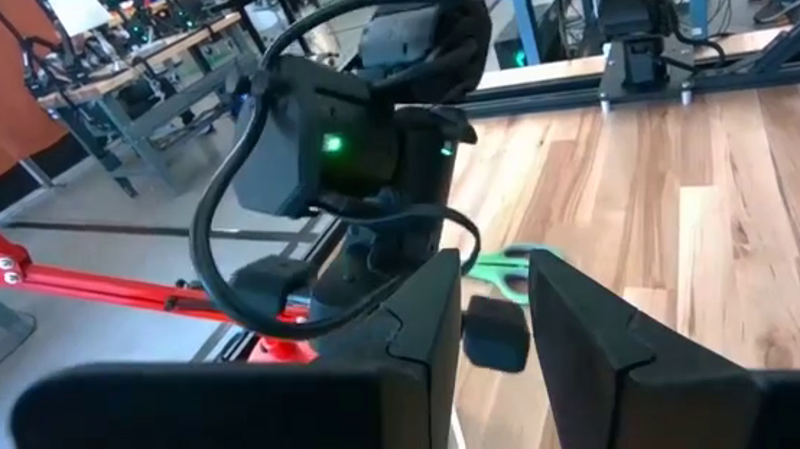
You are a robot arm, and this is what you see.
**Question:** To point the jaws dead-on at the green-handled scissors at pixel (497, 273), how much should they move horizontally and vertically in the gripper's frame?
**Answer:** 2.9 centimetres right, 18.5 centimetres down.

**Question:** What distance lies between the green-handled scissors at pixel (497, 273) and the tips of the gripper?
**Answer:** 37.6 centimetres.

